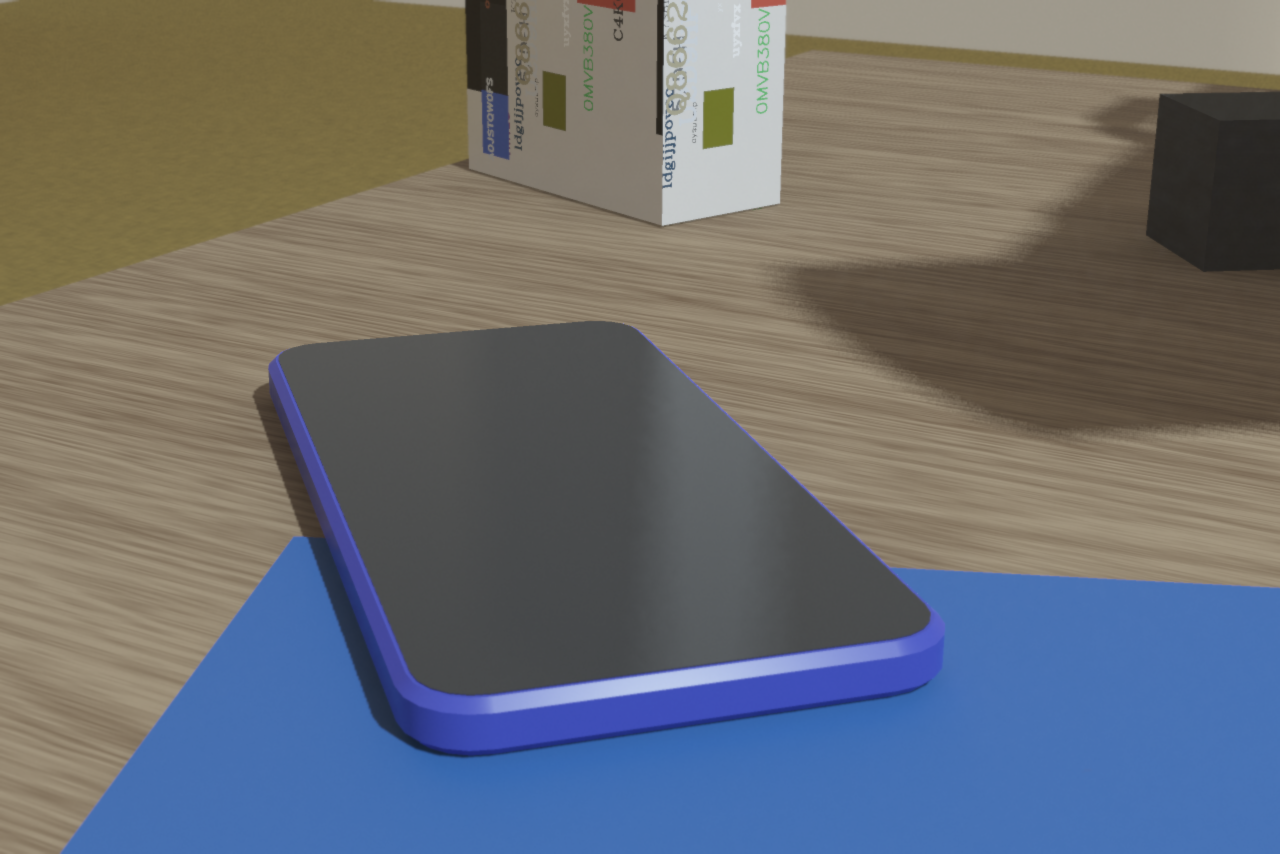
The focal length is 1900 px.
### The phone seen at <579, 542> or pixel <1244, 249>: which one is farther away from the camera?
pixel <1244, 249>

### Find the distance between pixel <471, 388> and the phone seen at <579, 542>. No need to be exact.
3 in

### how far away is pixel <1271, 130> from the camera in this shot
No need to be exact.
18 in

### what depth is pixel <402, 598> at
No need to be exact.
10 in

